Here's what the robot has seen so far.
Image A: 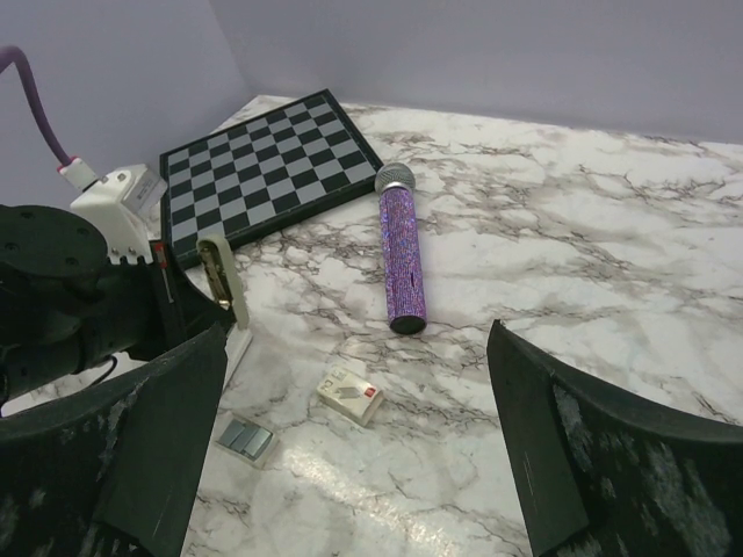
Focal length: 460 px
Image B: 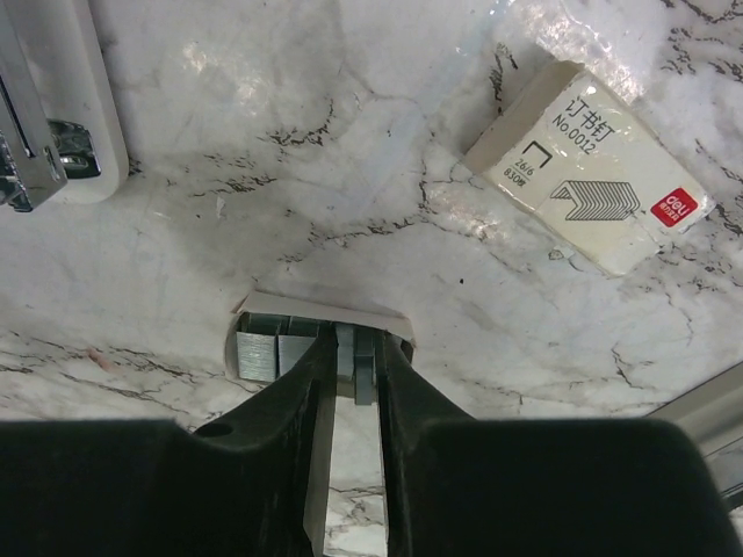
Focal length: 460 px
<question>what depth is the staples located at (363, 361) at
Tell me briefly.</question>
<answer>About 5.9 in.</answer>
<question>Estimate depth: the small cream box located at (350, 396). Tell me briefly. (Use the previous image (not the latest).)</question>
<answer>I'd say 15.7 in.</answer>
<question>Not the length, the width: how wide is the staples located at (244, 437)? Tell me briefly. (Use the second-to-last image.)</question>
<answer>Close to 1.2 in.</answer>
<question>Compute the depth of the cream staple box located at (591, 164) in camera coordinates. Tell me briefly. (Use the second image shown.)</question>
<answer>Maybe 4.2 in.</answer>
